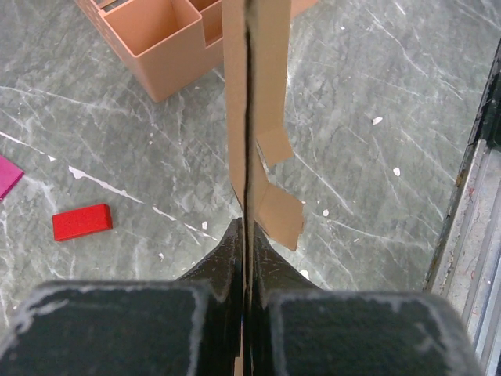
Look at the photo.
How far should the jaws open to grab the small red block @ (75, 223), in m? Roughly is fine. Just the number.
0.03
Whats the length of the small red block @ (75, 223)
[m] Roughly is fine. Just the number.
0.06
